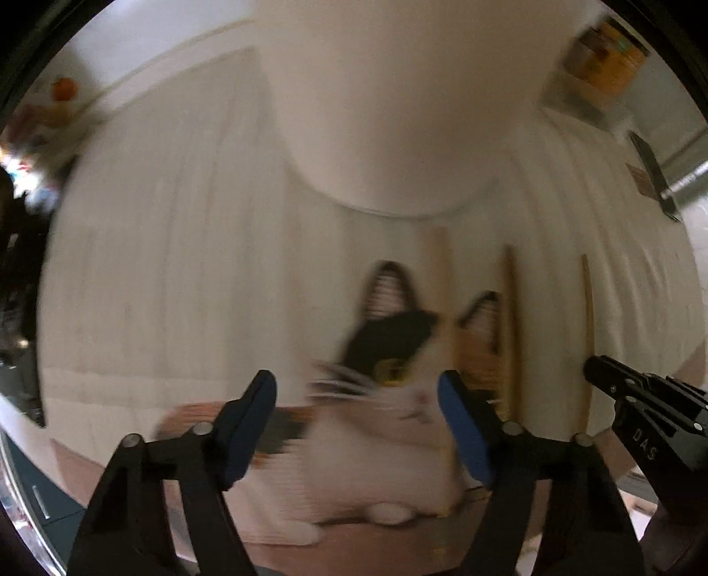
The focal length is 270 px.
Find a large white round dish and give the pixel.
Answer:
(376, 110)

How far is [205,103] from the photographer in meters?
0.21

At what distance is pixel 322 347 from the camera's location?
0.554 feet

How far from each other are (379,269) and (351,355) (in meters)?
0.06

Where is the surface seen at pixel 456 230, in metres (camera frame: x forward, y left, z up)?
(0.181, -0.072, 0.050)

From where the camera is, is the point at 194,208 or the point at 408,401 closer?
the point at 408,401

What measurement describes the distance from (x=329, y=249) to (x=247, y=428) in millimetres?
128

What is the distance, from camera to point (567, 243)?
180 millimetres

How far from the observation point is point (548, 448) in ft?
0.20

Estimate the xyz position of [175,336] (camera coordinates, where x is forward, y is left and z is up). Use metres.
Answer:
(0.169, 0.135, -0.026)

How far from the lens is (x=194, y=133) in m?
0.20

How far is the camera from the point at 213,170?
0.19 meters

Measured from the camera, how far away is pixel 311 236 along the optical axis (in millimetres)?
180

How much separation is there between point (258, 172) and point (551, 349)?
26.9 centimetres

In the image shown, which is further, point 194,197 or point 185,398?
point 194,197

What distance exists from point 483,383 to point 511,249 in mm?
101

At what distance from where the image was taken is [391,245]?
179 millimetres
